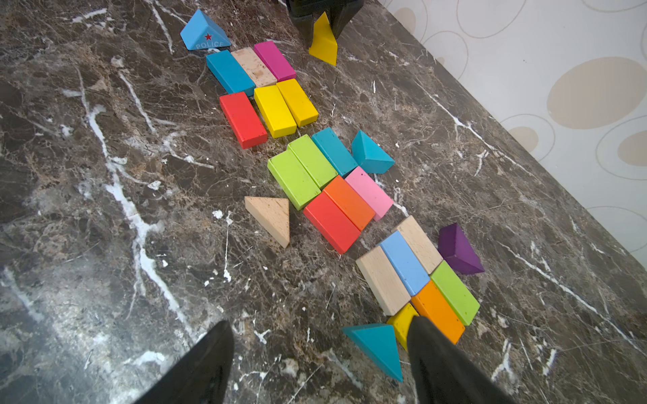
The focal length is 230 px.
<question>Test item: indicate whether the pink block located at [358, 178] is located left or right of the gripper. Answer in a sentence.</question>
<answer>To reach the pink block located at [358, 178], the hand has to go right.</answer>
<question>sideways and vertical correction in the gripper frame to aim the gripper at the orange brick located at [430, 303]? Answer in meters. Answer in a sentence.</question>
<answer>To center the orange brick located at [430, 303] on the tool axis, the gripper moves 0.111 m right and 0.108 m down.</answer>
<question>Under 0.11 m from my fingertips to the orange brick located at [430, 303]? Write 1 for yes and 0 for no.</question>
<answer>0</answer>
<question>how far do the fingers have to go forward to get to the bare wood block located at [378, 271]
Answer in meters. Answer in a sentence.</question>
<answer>The axial distance from the jaws to the bare wood block located at [378, 271] is 0.117 m.</answer>
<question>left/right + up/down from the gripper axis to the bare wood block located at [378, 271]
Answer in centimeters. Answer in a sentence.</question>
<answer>The alignment correction needed for the bare wood block located at [378, 271] in the end effector's frame is 5.6 cm right and 7.8 cm down.</answer>
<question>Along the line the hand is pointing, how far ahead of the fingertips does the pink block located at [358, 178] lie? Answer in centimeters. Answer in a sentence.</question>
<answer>Along the tool axis, the pink block located at [358, 178] sits beyond the tool tip by 19.0 cm.</answer>
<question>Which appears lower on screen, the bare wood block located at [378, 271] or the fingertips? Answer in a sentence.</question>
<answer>In the image, the fingertips appear lower than the bare wood block located at [378, 271].</answer>
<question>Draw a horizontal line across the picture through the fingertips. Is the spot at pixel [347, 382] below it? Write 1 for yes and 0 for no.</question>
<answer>1.</answer>
